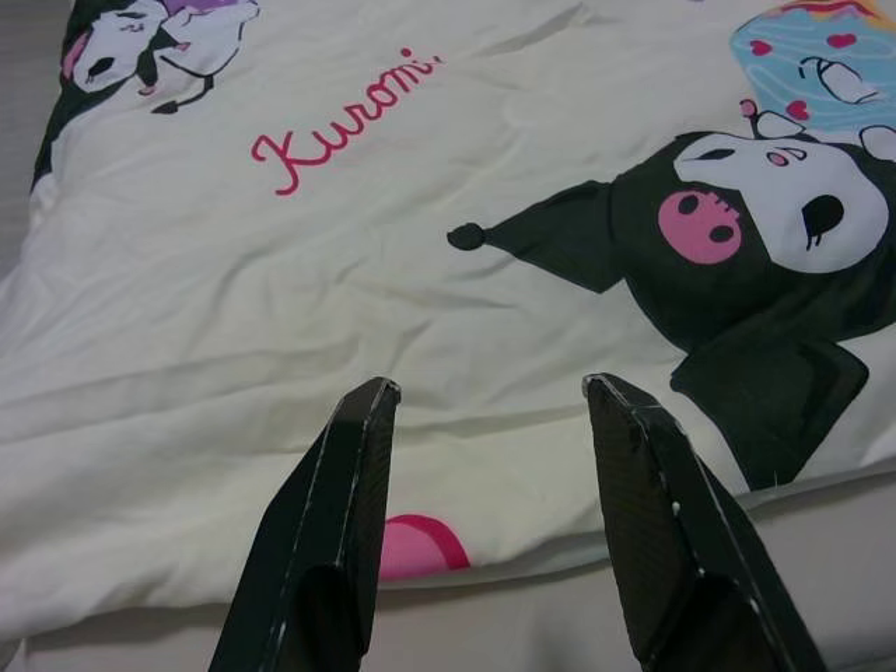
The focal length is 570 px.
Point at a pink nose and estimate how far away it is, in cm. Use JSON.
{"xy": [697, 223], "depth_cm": 25.6}
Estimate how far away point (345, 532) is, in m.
0.07
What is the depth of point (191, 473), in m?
0.21
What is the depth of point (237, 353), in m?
0.23
